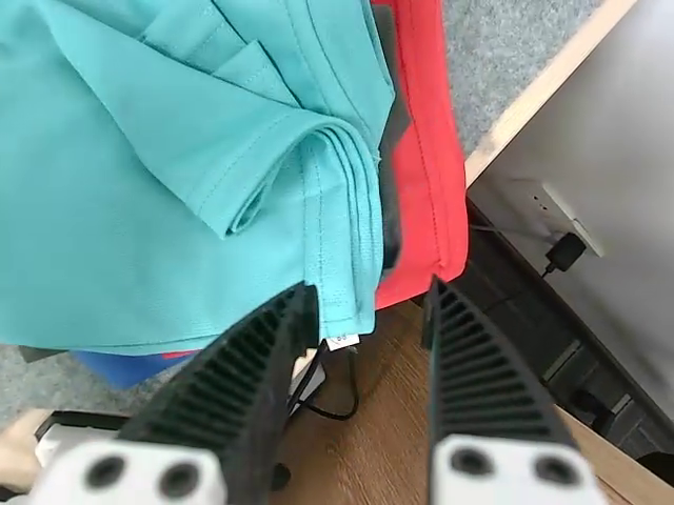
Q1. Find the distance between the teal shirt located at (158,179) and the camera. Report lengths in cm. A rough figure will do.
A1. 20 centimeters

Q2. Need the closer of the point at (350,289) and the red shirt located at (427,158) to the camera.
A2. the point at (350,289)

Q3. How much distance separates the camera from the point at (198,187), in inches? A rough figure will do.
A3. 7 inches

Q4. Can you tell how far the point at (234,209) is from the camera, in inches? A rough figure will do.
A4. 7 inches

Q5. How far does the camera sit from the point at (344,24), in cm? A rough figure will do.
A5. 18 centimeters

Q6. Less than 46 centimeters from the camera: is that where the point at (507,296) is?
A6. no

